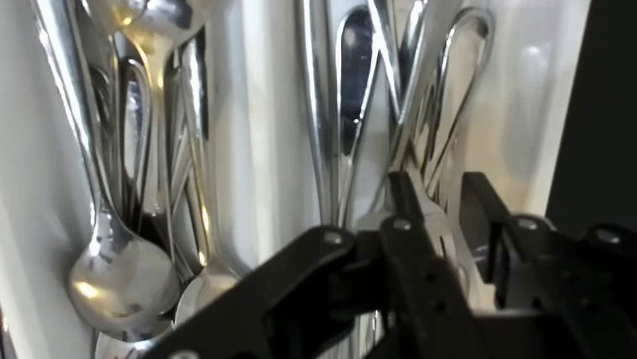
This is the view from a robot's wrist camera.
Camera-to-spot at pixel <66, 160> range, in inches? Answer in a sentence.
Measured from the camera, the spot at pixel <66, 160> is 7.8 in away.
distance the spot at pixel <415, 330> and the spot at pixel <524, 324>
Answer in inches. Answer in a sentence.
The Euclidean distance from the spot at pixel <415, 330> to the spot at pixel <524, 324> measures 1.0 in.
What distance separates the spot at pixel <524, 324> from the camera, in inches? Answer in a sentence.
The range from the camera to the spot at pixel <524, 324> is 3.6 in.
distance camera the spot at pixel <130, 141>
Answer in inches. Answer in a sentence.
Seen from the camera, the spot at pixel <130, 141> lies at a depth of 7.7 in.
